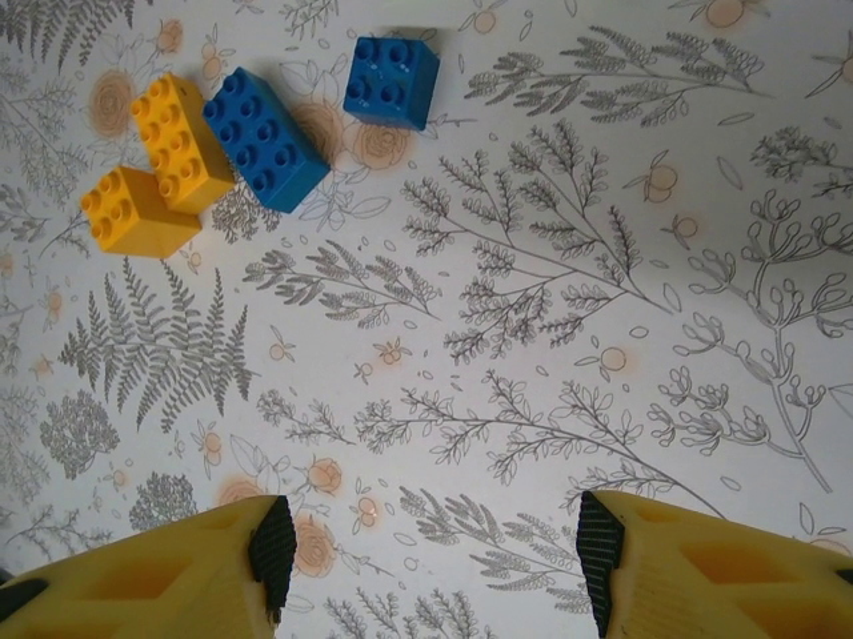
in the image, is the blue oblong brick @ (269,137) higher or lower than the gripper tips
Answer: higher
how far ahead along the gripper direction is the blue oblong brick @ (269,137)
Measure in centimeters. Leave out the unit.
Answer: 17.7
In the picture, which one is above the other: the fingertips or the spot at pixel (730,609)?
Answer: the fingertips
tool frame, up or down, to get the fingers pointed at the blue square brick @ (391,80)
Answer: up
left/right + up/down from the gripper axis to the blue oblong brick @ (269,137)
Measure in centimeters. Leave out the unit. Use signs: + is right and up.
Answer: [-7.2, 4.7]
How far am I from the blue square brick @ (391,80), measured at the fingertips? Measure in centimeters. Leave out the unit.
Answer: 18.0
